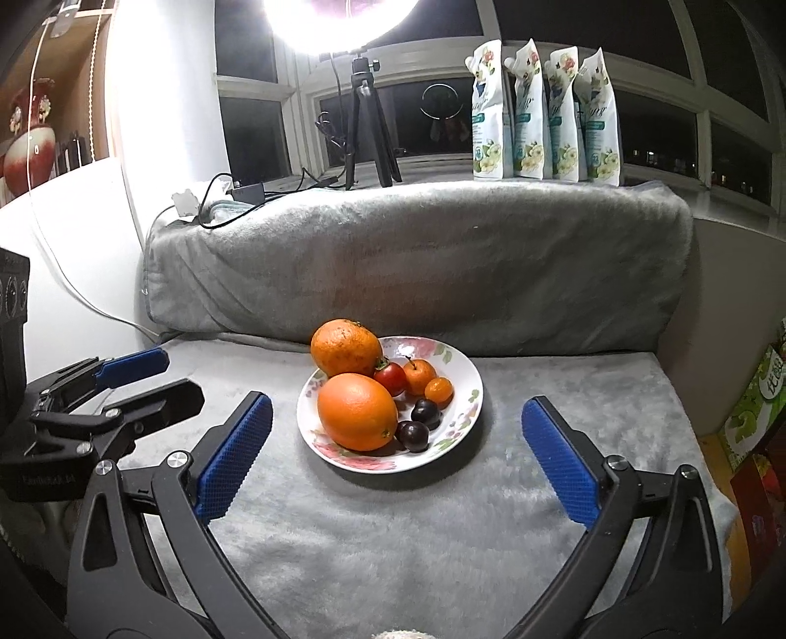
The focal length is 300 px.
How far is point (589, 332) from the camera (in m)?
0.298
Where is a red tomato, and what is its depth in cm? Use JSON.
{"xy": [391, 376], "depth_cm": 28.1}
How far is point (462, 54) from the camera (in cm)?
70.9
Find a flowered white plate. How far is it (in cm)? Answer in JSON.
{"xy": [451, 364], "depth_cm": 31.2}
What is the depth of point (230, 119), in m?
0.682
